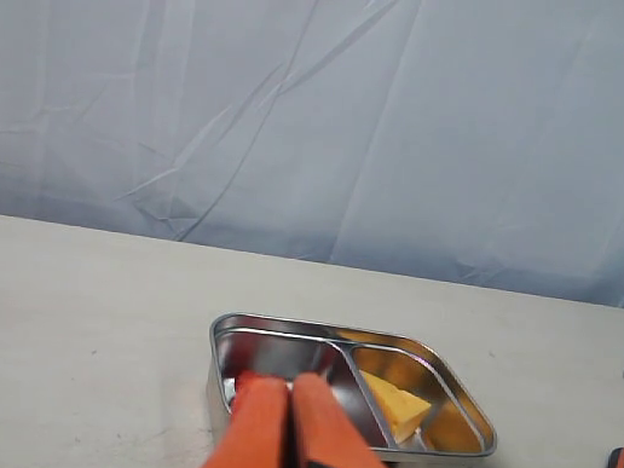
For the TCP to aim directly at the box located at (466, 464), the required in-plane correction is 13.3 centimeters right and 22.1 centimeters down.
